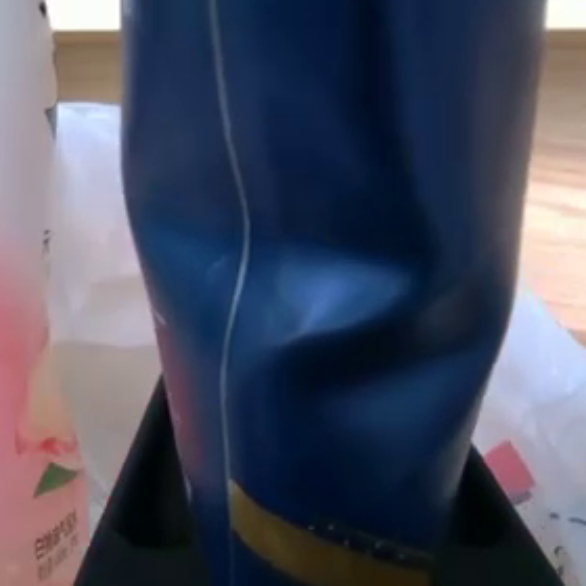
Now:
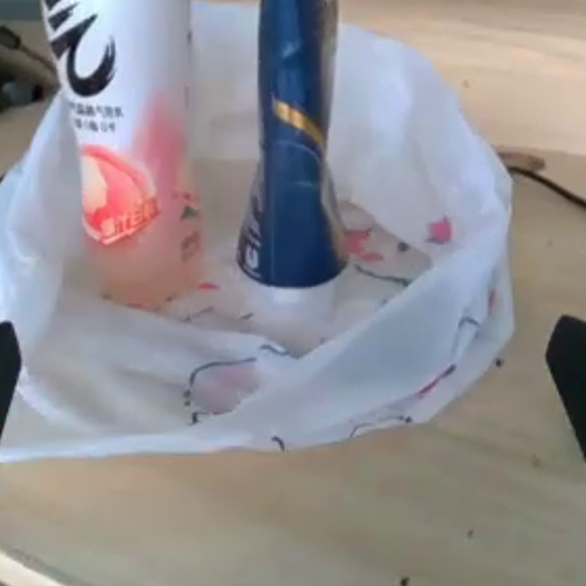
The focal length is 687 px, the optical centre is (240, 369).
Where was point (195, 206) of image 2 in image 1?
[68, 461]
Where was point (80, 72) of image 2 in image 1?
out of view
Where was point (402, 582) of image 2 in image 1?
out of view
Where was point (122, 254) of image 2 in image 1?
out of view
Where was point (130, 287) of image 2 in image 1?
out of view
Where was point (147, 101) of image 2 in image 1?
out of view
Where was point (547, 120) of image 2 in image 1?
[548, 289]
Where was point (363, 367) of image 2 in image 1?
out of view
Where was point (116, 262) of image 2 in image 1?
out of view
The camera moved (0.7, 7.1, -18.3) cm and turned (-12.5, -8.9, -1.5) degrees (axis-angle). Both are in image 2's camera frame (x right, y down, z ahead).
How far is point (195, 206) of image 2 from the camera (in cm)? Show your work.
Same point in image 1: (68, 461)
Lens distortion: small
With the camera's turn undone = (68, 461) rotated by (12.5, 8.9, 1.5) degrees = (179, 307)
Parallax in y = 307 − 206 = 101 px
Pixels from centre = 307 − 369 = -62 px
Depth = (focal length × move down − pixels from centre × move ahead) / parallax = (687 × 7.1 − (-62) × (-18.3)) / 101 = (4877.7 − 1134.6) / 101 = 3743.1 / 101 = 37.1 cm
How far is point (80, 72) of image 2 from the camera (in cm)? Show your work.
Same point in image 1: out of view, so can't triangulate
Depth by eye ≈ 31.1 cm
